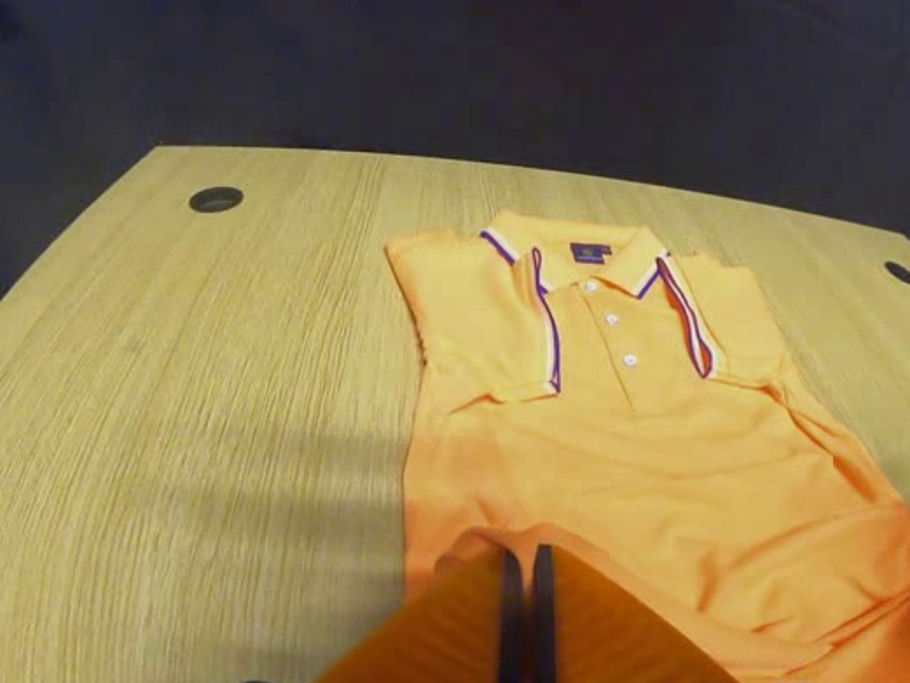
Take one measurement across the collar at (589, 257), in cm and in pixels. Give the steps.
Actual size ~ 16.0 cm
Edge pixels: (491, 245), (659, 266)
Size in pixels = sqrt((659 - 491)**2 + (266 - 245)**2) = 169 px
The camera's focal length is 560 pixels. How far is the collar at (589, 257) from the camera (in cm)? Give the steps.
Distance from the camera = focal length * actual size / size in pixels = 560 * 16.0 / 169 = 53.0 cm
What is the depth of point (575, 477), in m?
0.312
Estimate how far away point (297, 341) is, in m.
0.369
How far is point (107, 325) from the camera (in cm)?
33.9
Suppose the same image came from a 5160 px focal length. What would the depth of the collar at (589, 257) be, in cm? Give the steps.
Distance from the camera = focal length * actual size / size in pixels = 5160 * 16.0 / 169 = 488.5 cm
